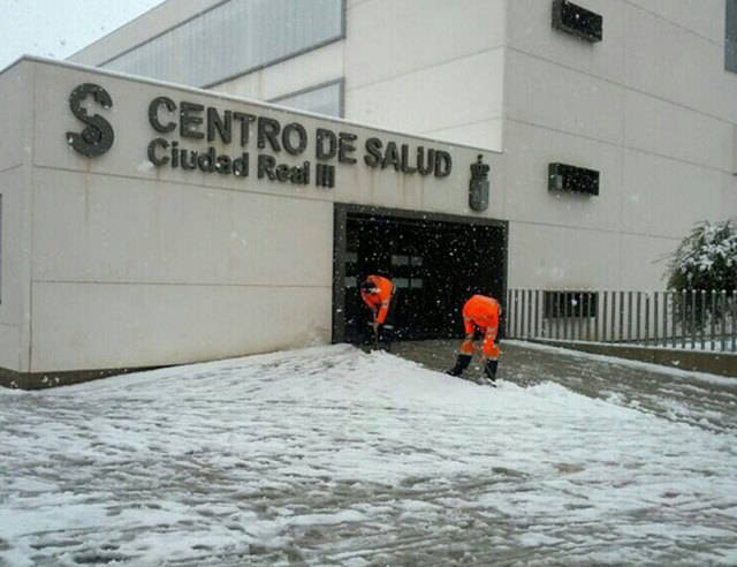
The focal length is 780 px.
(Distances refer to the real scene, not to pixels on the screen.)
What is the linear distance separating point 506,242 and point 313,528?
12863 millimetres

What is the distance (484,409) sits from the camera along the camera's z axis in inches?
394

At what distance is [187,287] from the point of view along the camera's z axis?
12.6m

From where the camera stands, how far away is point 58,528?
16.4ft

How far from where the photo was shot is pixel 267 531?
16.7 ft

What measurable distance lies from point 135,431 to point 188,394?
2430 mm

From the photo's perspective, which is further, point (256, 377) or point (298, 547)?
point (256, 377)

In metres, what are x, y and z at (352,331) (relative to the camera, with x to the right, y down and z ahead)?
(-0.33, 1.03, 16.84)

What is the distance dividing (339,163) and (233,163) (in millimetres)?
2279

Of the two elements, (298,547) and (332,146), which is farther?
(332,146)

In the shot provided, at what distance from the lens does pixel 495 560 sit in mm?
4711

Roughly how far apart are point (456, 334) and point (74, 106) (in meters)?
9.84

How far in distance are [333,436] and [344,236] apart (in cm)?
685

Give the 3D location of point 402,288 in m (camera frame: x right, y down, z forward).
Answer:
(0.79, 0.12, 18.23)

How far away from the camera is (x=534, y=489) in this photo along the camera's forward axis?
6.35 meters

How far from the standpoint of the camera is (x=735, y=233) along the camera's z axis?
1658 centimetres

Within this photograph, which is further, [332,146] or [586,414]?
[332,146]

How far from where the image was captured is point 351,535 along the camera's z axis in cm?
510

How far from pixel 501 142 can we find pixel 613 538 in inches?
515

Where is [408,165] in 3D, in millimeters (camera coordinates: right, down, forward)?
(790, -2348, 15562)

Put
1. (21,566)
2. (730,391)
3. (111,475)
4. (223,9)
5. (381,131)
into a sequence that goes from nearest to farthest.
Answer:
(21,566) < (111,475) < (730,391) < (381,131) < (223,9)

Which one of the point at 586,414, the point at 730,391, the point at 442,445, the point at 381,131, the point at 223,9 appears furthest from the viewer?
the point at 223,9

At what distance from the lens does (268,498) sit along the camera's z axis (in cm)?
590
